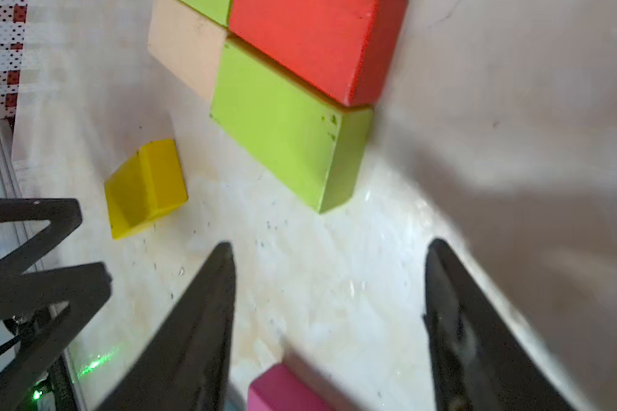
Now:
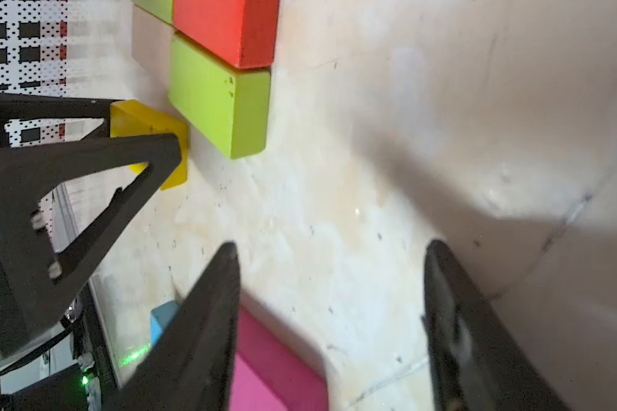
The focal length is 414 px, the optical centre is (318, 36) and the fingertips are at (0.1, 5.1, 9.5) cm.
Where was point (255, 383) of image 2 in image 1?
out of view
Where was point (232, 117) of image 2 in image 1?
[330, 164]
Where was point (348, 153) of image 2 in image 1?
[503, 234]
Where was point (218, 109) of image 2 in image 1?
[299, 145]
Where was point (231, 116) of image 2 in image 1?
[328, 163]
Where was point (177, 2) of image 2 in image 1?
out of view
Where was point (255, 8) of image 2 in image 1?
[377, 33]
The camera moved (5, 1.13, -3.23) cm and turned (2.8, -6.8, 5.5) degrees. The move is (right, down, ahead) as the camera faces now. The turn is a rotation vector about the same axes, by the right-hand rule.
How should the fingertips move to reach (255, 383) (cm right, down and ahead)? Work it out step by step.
Same point in image 1: out of view, so can't triangulate
Depth by eye ≈ 13.7 cm
Right of the camera ≈ -2.1 cm
Down from the camera ≈ 10.7 cm
From the fingertips = (right, down, depth) - fingertips = (-2.1, 10.7, 13.7) - (0.1, 5.1, 9.5) = (-2.2, 5.6, 4.2) cm
Would the fingertips close on that exact spot? no
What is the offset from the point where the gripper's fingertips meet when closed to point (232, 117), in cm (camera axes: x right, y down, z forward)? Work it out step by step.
Same point in image 1: (330, 164)
Lens distortion: small
Corrected for the turn = (330, 164) rotated by (-2.8, 6.8, -5.5) degrees = (394, 184)
Disparity in x = 394 - 232 = 162 px
Pixels from centre = 394 - 318 = 76 px
Depth = (focal length × move right - pixels from centre × move ahead) / disparity = (414 × 5 - 76 × (-3.23)) / 162 = (2070 - (-245.48)) / 162 = 2315.48 / 162 = 14.3 cm
Right of the camera ≈ -3.0 cm
Down from the camera ≈ 2.6 cm
From the fingertips = (right, down, depth) - fingertips = (-3.0, 2.6, 14.3) - (0.1, 5.1, 9.5) = (-3.1, -2.5, 4.8) cm
Would the fingertips close on that exact spot? no
